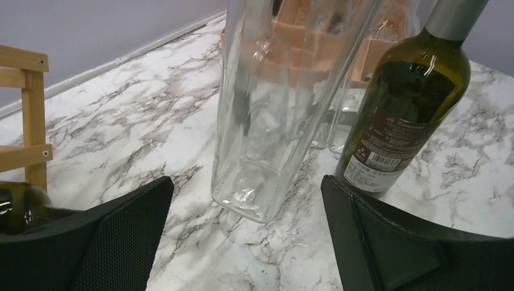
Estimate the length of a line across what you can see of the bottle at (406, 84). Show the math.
Actual span ≈ 7.3 cm
Edge pixels: (378, 62), (446, 116)
Apparent span = sqrt((446 - 378)^2 + (116 - 62)^2) = 87 px
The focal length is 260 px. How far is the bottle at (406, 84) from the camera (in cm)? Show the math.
Distance = focal length * actual span / apparent span = 260 * 7.3 / 87 = 21.8 cm
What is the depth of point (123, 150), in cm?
41.1
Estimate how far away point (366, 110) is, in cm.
25.7
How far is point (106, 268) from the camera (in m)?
0.084
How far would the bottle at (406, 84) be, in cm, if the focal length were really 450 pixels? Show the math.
Distance = focal length * actual span / apparent span = 450 * 7.3 / 87 = 37.8 cm
